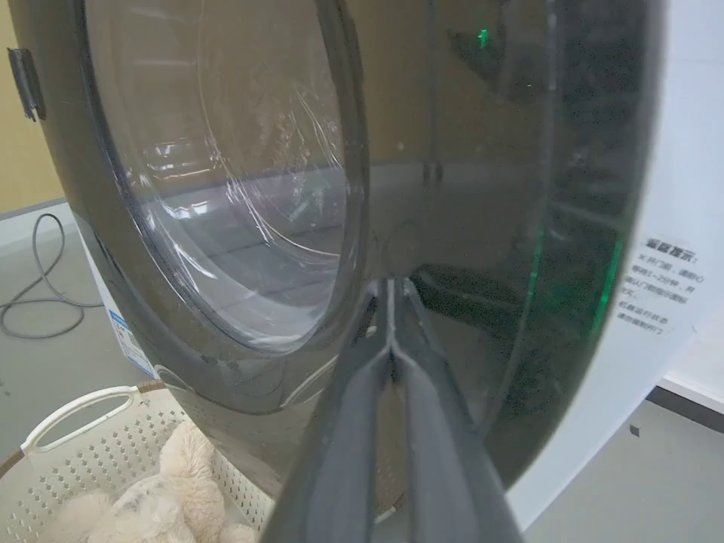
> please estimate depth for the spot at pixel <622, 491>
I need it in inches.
22.4 inches
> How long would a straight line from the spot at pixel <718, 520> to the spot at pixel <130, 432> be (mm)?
885 millimeters
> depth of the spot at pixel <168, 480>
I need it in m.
0.421 meters
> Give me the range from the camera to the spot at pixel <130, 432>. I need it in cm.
46.8 centimeters
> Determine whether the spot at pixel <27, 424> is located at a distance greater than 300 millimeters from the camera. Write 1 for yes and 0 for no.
1
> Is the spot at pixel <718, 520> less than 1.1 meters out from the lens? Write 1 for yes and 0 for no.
1
